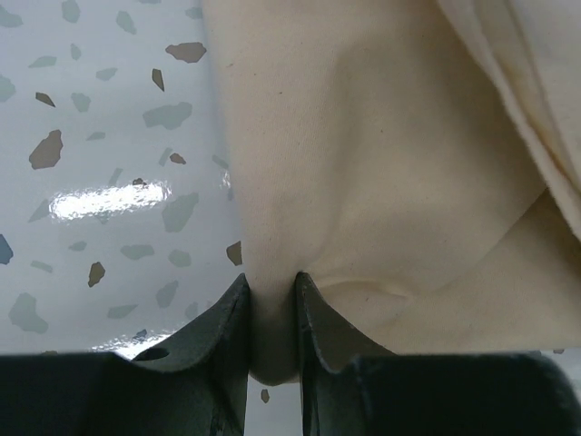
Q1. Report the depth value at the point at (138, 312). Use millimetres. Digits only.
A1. 184

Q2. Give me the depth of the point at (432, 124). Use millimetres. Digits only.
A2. 173

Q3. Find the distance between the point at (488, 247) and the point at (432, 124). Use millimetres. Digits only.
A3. 66

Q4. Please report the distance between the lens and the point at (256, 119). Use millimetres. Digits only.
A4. 152

